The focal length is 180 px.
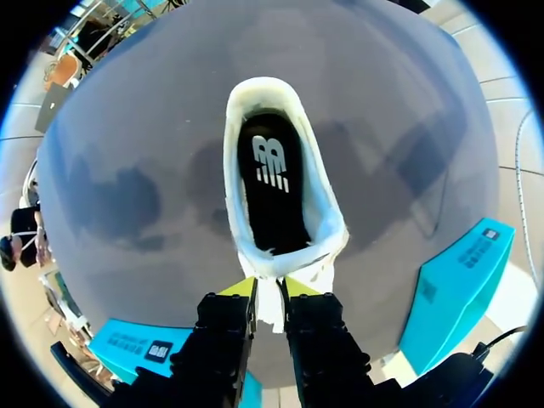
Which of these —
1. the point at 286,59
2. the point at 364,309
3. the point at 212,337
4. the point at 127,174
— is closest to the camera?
the point at 212,337

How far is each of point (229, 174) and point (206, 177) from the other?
9.4cm

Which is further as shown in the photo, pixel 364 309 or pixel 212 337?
pixel 364 309

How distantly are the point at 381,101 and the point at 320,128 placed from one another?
0.116 m

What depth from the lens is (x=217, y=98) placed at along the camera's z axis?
0.194m

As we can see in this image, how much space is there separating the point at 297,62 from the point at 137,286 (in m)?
0.459

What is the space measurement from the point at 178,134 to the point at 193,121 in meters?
0.027

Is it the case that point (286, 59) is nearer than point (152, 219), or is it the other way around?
point (286, 59)

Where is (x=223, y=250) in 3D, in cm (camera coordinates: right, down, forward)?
(-6.4, 5.7, 23.3)

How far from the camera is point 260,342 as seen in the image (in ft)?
0.889

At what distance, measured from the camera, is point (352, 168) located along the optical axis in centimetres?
21.2

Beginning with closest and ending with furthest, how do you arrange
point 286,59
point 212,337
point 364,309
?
point 212,337 < point 286,59 < point 364,309

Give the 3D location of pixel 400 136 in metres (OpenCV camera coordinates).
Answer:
(0.195, -0.108, 0.202)

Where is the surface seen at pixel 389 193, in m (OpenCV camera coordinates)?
(0.172, -0.021, 0.218)

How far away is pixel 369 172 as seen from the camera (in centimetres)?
21.3

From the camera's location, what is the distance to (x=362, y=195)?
219 mm

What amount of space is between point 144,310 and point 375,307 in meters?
0.461

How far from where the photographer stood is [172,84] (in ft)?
0.610

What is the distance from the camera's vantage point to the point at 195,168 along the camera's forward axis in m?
0.212

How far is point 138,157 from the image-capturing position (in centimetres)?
20.6

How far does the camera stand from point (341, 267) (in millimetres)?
239

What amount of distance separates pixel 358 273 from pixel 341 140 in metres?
0.196

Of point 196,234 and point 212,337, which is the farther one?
point 196,234
